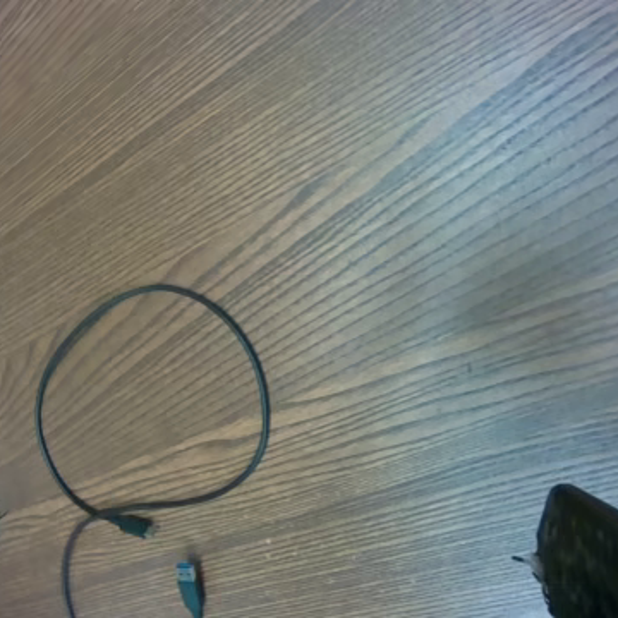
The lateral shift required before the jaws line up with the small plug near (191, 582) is 59 mm to the left.
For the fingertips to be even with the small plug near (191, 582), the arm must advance 209 mm.
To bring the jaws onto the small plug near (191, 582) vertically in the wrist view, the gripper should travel 276 mm down.
